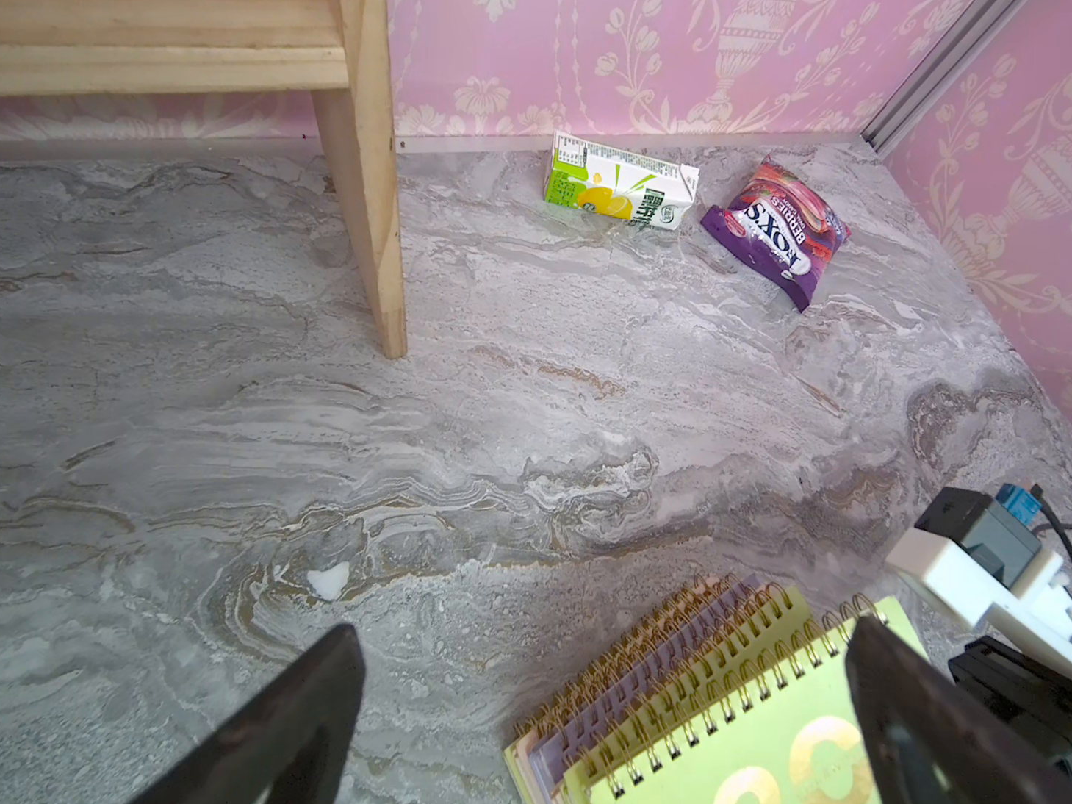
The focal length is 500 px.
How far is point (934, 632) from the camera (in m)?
0.386
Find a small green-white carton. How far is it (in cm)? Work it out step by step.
Pixel: (635, 188)
Endpoints: (552, 166), (693, 201)
Size in pixels = sqrt((693 - 552)^2 + (201 - 166)^2) = 145 px
True size ≈ 13.1 cm
Distance from the camera = focal length * true size / size in pixels = 500 * 13.1 / 145 = 45.2 cm
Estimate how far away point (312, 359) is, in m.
0.333
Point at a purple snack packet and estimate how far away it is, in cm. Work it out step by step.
Pixel: (782, 231)
Endpoints: (740, 194), (825, 266)
Size in pixels = sqrt((825 - 740)^2 + (266 - 194)^2) = 111 px
True size ≈ 11.1 cm
Distance from the camera = focal length * true size / size in pixels = 500 * 11.1 / 111 = 50.0 cm
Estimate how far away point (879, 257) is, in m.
0.585
